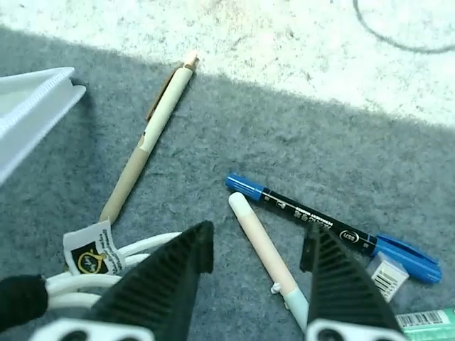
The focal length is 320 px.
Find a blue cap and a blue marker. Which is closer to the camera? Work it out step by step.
Blue cap: pixel (236, 182), depth ≈ 20.9 cm
Blue marker: pixel (421, 266), depth ≈ 18.6 cm
Comparison: 18.6 < 20.9
Answer: blue marker
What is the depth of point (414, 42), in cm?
20.8
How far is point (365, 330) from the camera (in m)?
0.075
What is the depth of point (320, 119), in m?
0.213
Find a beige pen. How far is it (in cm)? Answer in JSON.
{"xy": [160, 111], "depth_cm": 22.3}
